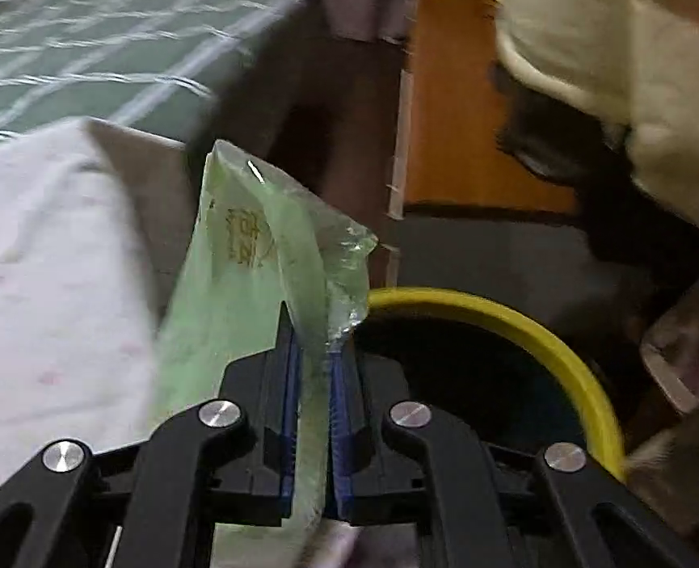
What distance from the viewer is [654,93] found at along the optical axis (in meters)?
0.235

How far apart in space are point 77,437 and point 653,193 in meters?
0.356

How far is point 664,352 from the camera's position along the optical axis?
1.105ft

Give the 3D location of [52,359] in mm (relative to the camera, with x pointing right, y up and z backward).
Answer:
(-160, -48, -236)

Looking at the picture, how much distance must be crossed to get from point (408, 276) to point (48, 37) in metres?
1.469

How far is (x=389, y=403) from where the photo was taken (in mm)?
90

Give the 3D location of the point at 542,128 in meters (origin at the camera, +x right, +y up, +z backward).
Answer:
(0.273, 0.205, -0.630)

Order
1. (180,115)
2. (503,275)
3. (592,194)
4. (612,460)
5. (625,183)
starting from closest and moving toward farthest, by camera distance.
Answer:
(612,460) < (625,183) < (592,194) < (503,275) < (180,115)

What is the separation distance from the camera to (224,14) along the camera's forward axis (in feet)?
4.150

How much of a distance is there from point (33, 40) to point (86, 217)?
1505mm

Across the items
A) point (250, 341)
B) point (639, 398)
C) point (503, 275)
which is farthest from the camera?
point (503, 275)

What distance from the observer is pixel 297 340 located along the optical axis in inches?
4.17

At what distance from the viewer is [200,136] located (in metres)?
0.901

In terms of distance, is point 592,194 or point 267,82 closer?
point 592,194

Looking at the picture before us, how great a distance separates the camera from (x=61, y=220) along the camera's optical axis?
31.2 cm

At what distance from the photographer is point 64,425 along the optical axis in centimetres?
21.1

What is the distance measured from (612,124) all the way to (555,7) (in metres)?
0.109

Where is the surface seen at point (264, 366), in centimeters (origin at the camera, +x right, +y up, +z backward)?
(-1.6, -1.7, -9.6)

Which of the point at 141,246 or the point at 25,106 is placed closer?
the point at 141,246

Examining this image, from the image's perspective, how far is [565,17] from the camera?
0.914 ft

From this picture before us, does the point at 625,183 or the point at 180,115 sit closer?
the point at 625,183

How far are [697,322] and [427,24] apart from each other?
114.1 cm

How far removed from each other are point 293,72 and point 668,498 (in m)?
1.628
